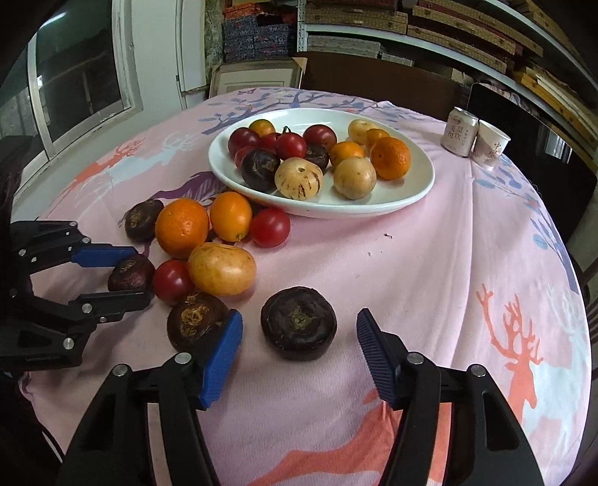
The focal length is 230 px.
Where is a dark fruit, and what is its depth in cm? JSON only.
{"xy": [298, 317], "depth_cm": 11.5}
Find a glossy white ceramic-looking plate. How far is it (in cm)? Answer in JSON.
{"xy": [337, 206], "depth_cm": 15.8}
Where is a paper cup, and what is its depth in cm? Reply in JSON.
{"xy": [482, 150], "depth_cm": 30.2}
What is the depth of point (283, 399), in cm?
10.5
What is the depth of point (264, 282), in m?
0.16
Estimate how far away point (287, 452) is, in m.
0.09
